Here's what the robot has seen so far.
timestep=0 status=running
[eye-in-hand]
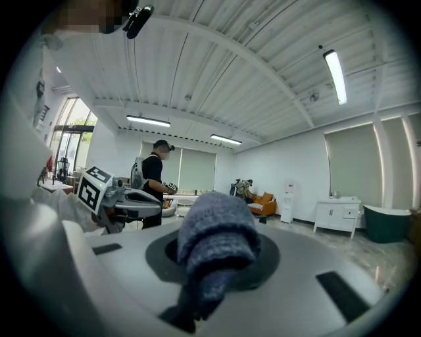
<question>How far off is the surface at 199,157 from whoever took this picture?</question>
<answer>4.6 m.</answer>
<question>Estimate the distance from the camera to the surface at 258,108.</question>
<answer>Roughly 2.0 m.</answer>
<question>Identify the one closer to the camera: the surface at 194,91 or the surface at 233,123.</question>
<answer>Should be the surface at 194,91.</answer>
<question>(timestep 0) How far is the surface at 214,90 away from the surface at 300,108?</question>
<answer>approx 1.8 m</answer>
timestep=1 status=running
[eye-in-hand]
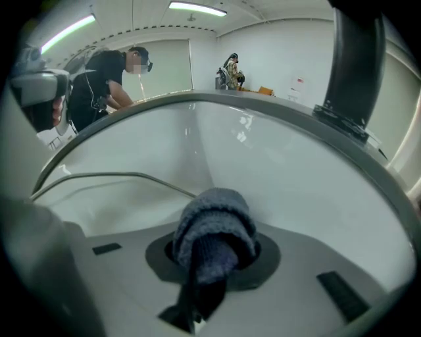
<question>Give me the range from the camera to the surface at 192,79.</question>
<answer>It's 2.7 m away.</answer>
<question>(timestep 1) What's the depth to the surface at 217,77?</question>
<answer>It's about 2.8 m away.</answer>
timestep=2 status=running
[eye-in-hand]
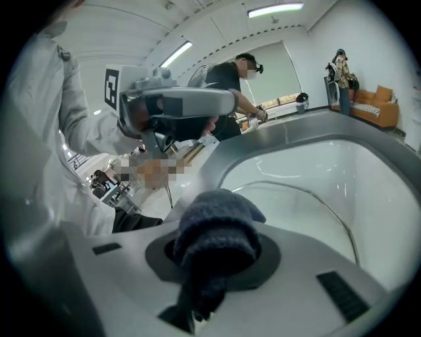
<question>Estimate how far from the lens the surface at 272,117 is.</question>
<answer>The depth is 2.6 m.</answer>
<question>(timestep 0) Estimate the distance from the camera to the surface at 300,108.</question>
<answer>Depth: 1.5 m.</answer>
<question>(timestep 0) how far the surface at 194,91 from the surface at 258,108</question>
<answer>My estimate is 1.5 m.</answer>
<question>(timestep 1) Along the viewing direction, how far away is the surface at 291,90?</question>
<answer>Its depth is about 1.4 m.</answer>
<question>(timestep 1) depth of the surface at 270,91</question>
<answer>1.9 m, roughly.</answer>
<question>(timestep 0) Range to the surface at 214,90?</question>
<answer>Roughly 1.6 m.</answer>
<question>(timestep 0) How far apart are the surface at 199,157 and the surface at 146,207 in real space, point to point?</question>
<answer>roughly 4.5 m</answer>
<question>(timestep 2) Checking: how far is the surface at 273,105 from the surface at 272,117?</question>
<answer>Best guess: 0.7 m.</answer>
